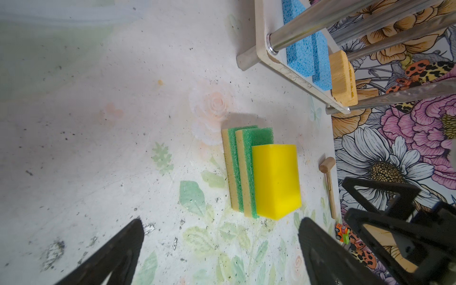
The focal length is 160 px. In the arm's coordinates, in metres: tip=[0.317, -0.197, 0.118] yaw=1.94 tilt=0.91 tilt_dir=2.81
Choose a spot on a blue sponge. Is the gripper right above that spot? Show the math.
Blue sponge: pixel (300, 51)
Going straight down, the gripper lands at: (157, 201)
Offset right in the picture ≈ 0.188 m
Offset up in the picture ≈ 0.210 m
Picture right, in the arm's axes = (cos(yaw), sin(yaw)) = (cos(1.94), sin(1.94)) = (-0.361, 0.933)
Picture up, in the arm's axes = (-sin(yaw), cos(yaw)) = (-0.933, -0.361)
Move = offset right × picture right + offset up × picture up = 0.188 × (-0.361, 0.933) + 0.210 × (-0.933, -0.361) = (-0.264, 0.100) m
Target = tip + move = (0.317, -0.197) + (-0.264, 0.100) = (0.053, -0.097) m
Distance to move = √((-0.264)² + 0.100²) = 0.282 m
Lined up (within 0.02 m)? 0.282 ≥ 0.02, so no
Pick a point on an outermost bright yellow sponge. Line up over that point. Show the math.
Outermost bright yellow sponge: pixel (276, 175)
Going straight down, the gripper lands at: (157, 201)
Offset right in the picture ≈ 0.117 m
Offset up in the picture ≈ 0.025 m
Picture right, in the arm's axes = (cos(yaw), sin(yaw)) = (cos(1.94), sin(1.94)) = (-0.361, 0.933)
Picture up, in the arm's axes = (-sin(yaw), cos(yaw)) = (-0.933, -0.361)
Move = offset right × picture right + offset up × picture up = 0.117 × (-0.361, 0.933) + 0.025 × (-0.933, -0.361) = (-0.066, 0.100) m
Target = tip + move = (0.317, -0.197) + (-0.066, 0.100) = (0.251, -0.097) m
Distance to move = √((-0.066)² + 0.100²) = 0.120 m
Lined up already (within 0.02 m)? 0.120 ≥ 0.02, so no
